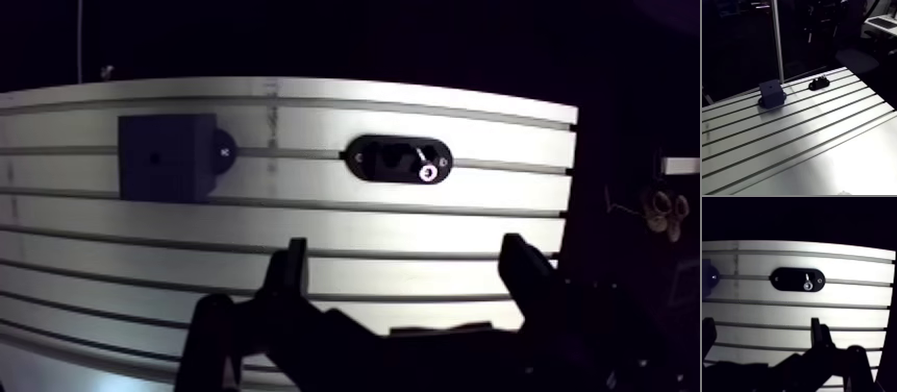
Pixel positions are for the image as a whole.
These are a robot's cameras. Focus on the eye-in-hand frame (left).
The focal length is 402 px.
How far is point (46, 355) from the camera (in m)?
0.422
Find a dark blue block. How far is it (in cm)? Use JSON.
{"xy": [161, 157], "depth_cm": 31.3}
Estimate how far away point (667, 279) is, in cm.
150.6
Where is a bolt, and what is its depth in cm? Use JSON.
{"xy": [426, 168], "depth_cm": 34.3}
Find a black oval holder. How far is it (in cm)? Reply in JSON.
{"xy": [399, 159], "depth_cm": 35.4}
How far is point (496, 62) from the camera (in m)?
1.270
